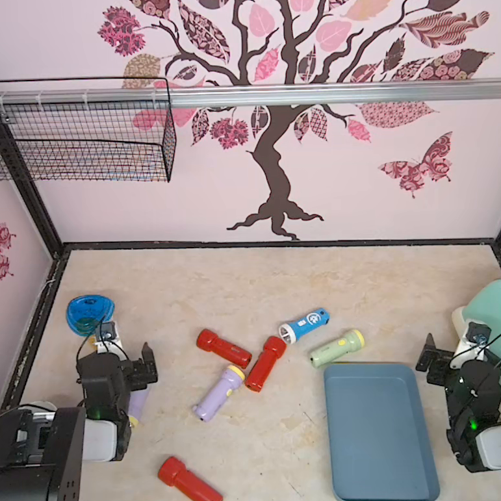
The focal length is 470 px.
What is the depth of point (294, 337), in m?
1.01
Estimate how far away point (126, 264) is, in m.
1.21
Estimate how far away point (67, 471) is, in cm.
48.2
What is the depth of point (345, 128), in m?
1.04
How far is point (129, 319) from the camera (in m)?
1.09
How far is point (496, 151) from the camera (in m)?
1.11
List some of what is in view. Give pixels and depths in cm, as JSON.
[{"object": "purple yellow flashlight", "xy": [233, 376], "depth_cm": 95.2}, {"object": "black wire basket", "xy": [79, 130], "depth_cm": 96.2}]
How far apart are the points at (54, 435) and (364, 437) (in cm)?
58.7
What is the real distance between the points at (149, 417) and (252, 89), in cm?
69.3
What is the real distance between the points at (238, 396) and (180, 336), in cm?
20.6
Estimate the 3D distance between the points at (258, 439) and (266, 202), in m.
0.58
